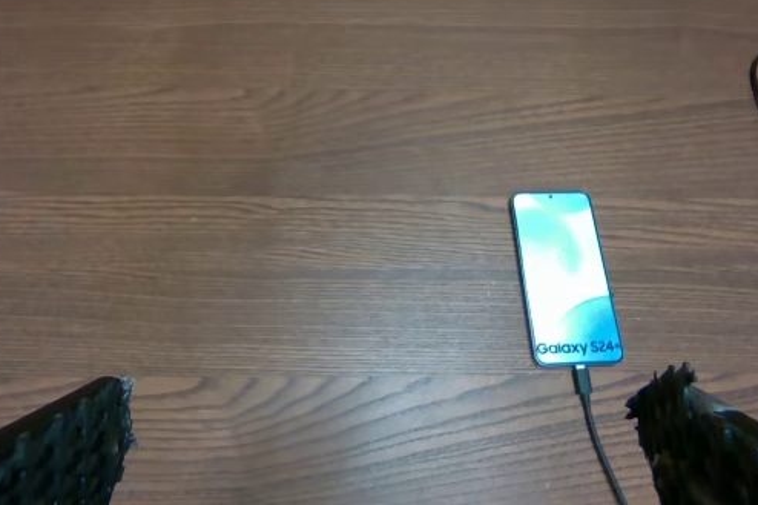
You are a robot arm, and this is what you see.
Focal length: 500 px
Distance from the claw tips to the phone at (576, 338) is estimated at 37.2 centimeters.
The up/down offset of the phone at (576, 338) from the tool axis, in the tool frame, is 19.5 centimeters down.
